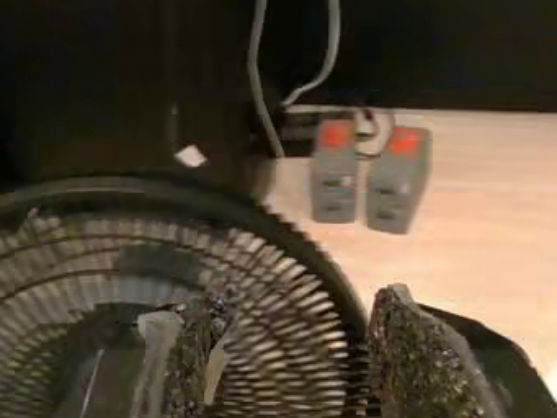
How far away does the spot at pixel [169, 379] sit from the point where this was shot? Reply in plain English.
Answer:
The camera is separated from the spot at pixel [169, 379] by 0.076 m.
Give the depth of the spot at pixel [177, 417] relative to the camera. Reply in plain English.
Answer:
From where the picture was taken, the spot at pixel [177, 417] is about 0.072 m away.
What depth does the camera see the spot at pixel [41, 360] at? Reply in plain English.
Answer:
The estimated depth of the spot at pixel [41, 360] from the camera is 0.386 m.
Need to know how much deeper the spot at pixel [245, 417] is than the spot at pixel [492, 397]. Reply in plain English.
Answer:
How much farther the spot at pixel [245, 417] is than the spot at pixel [492, 397] from the camera: 0.351 m.
Please tell me the depth of the spot at pixel [22, 257] as seen from the camera. Reply in plain English.
Answer:
The depth of the spot at pixel [22, 257] is 0.357 m.
At what distance from the camera does the spot at pixel [105, 271] appear? Reply in plain English.
Answer:
The photo places the spot at pixel [105, 271] at a depth of 0.365 m.
